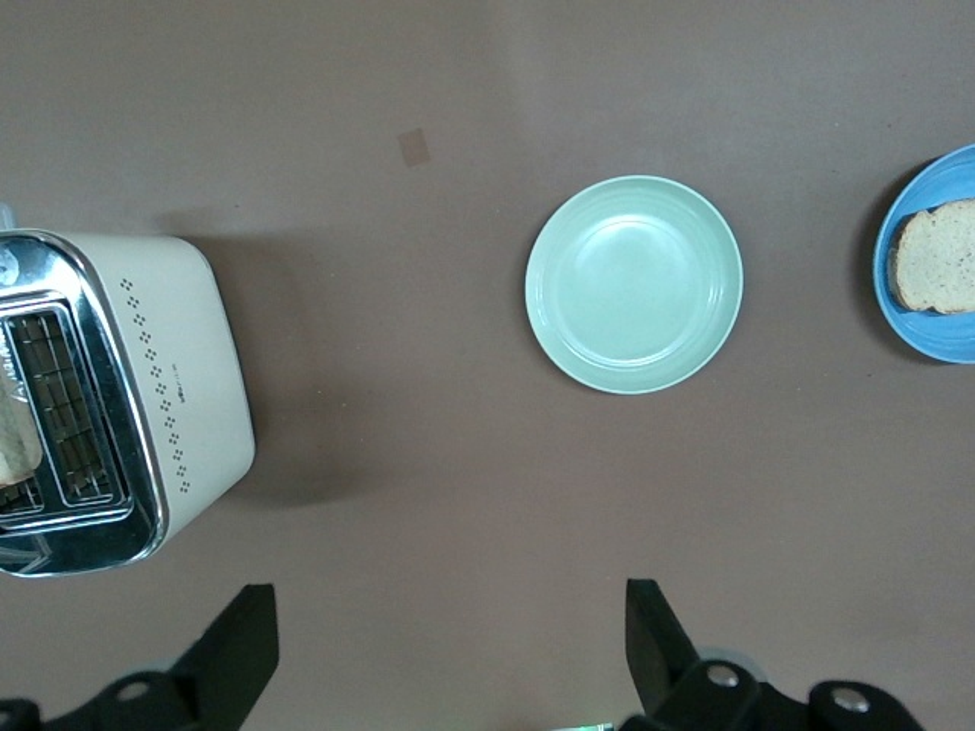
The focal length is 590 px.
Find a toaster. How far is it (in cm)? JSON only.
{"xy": [127, 433], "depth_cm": 41.2}
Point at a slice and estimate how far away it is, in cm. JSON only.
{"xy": [933, 255], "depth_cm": 53.3}
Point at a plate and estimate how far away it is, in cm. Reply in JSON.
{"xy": [634, 265], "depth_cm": 55.0}
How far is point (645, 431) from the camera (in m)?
0.59
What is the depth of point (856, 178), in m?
0.54
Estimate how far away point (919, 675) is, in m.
0.64
